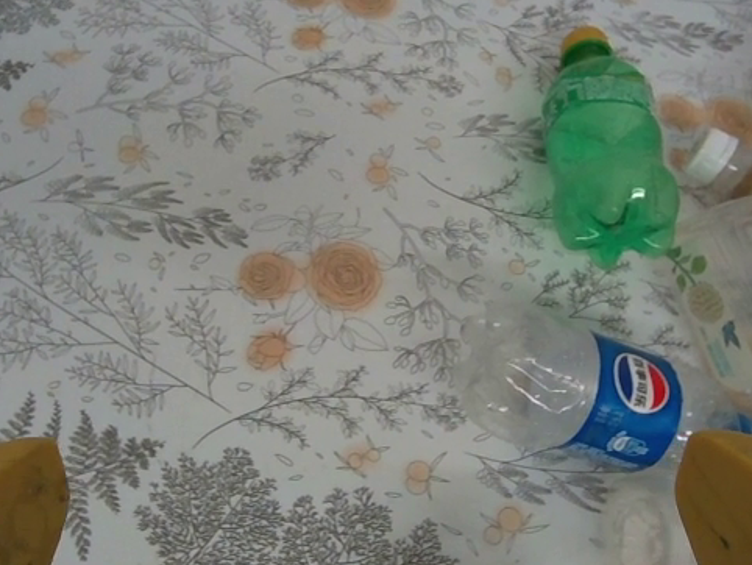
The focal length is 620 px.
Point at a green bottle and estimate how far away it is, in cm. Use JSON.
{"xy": [607, 150], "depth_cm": 31.4}
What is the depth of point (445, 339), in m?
0.321
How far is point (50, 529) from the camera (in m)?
0.091
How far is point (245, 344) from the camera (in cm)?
30.5
